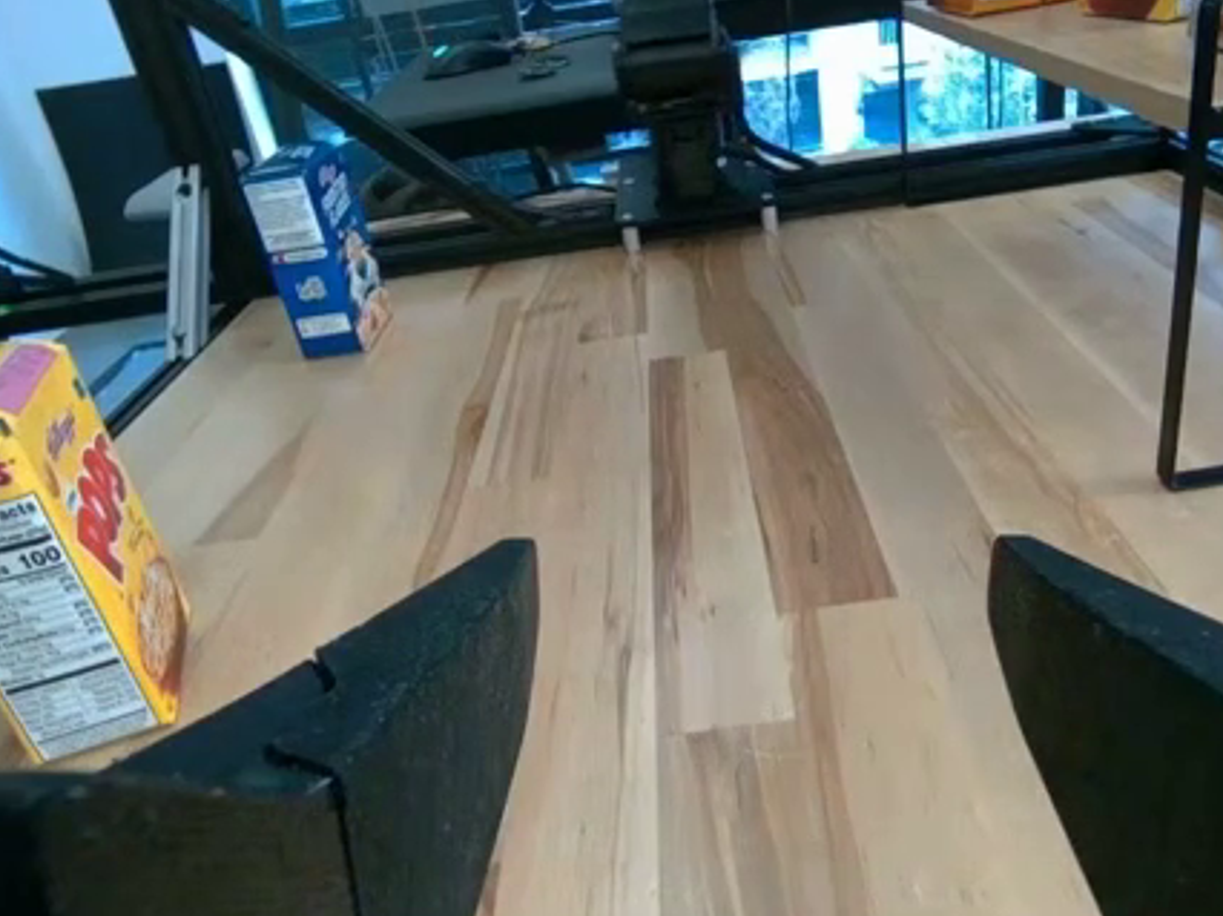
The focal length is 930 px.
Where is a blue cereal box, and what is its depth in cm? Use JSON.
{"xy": [302, 199], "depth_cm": 55.4}
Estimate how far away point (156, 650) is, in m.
0.327
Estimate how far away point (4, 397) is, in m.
0.279
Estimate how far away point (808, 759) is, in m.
0.277
